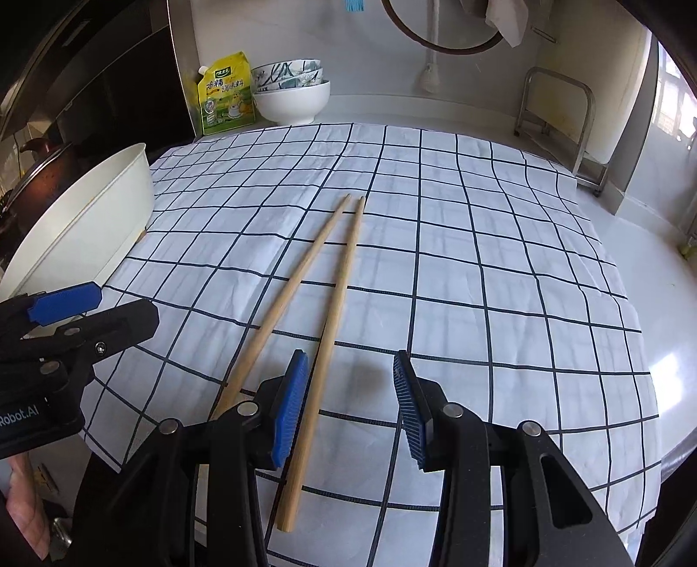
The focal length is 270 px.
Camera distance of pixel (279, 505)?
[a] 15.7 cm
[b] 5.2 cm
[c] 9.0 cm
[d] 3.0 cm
c
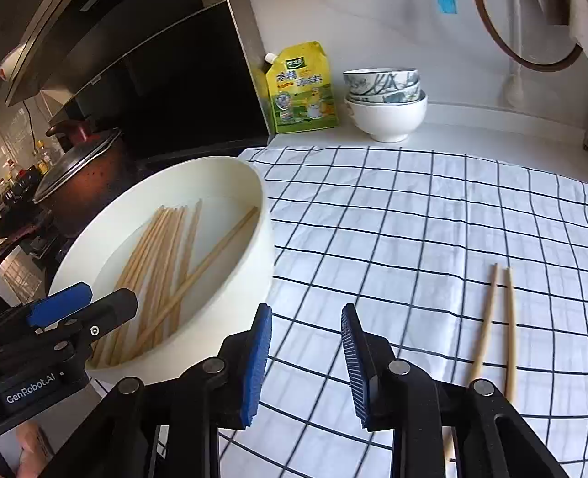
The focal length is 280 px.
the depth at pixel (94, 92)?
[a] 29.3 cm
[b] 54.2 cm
b
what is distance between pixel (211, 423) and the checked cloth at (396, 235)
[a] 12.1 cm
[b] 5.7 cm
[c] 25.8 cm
c
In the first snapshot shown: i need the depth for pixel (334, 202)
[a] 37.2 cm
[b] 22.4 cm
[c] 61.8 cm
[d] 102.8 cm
b
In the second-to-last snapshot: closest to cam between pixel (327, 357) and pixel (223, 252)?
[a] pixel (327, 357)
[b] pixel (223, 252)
a
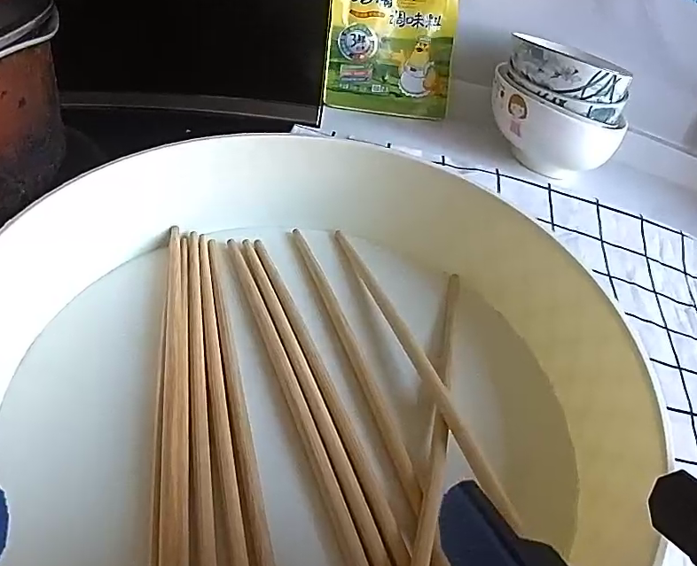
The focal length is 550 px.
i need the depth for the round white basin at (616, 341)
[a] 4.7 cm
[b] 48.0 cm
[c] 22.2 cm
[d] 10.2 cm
c
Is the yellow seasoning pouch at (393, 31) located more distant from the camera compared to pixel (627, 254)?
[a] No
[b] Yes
b
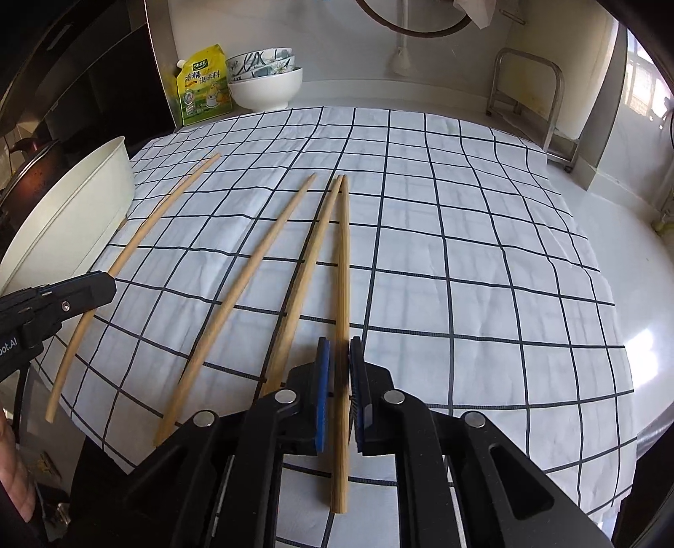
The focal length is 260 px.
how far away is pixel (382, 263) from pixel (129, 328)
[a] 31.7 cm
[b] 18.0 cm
b
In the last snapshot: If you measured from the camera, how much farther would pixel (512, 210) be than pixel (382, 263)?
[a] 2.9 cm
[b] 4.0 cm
a
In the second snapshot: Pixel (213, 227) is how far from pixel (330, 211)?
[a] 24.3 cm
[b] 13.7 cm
b
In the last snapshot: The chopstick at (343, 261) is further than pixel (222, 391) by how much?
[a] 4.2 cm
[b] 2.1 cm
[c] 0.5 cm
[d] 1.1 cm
a
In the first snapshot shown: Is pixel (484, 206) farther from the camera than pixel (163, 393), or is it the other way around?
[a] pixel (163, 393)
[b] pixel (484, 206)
b
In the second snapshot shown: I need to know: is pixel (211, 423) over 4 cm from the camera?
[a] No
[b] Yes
b
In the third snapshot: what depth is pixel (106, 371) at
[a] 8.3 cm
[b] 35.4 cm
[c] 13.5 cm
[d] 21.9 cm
d
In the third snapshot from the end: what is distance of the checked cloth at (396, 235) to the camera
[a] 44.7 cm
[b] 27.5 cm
b
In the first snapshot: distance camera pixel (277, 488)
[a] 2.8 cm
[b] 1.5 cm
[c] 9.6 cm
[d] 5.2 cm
c
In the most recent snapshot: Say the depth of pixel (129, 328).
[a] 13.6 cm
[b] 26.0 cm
a
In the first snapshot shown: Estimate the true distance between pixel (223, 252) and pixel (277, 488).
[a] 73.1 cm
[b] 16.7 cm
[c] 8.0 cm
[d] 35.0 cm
b
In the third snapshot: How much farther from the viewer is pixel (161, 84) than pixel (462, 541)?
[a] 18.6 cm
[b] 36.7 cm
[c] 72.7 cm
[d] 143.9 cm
b
